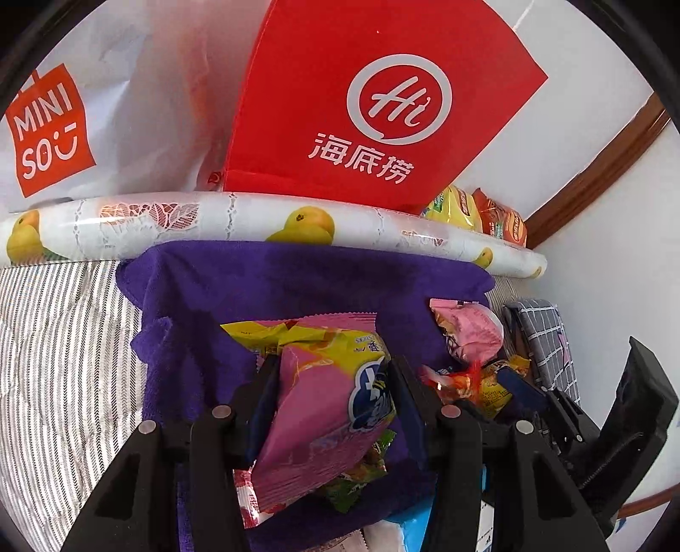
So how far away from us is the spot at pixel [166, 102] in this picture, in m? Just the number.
0.109
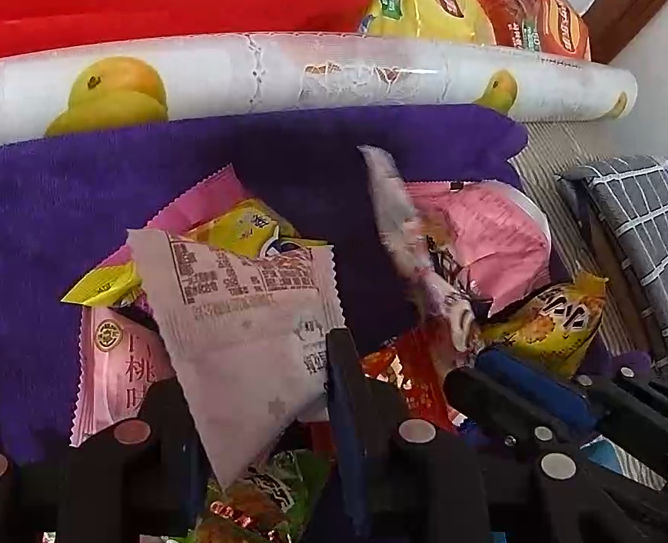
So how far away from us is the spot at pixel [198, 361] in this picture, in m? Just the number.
0.083
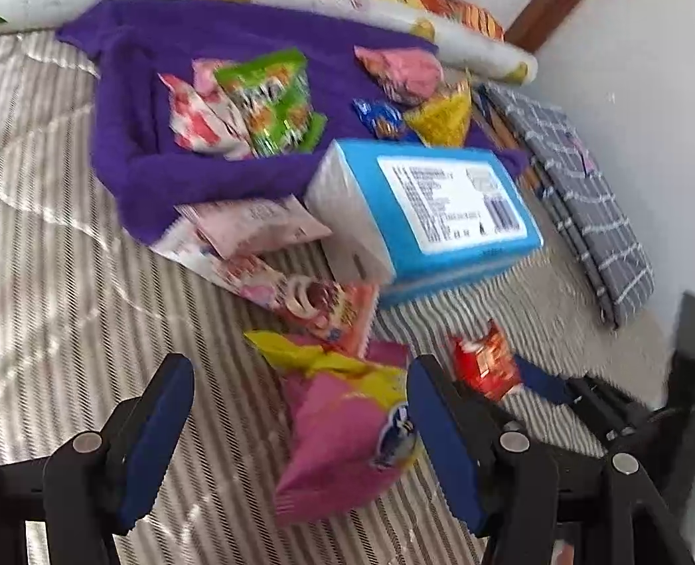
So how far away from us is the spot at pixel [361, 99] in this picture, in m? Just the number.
0.348
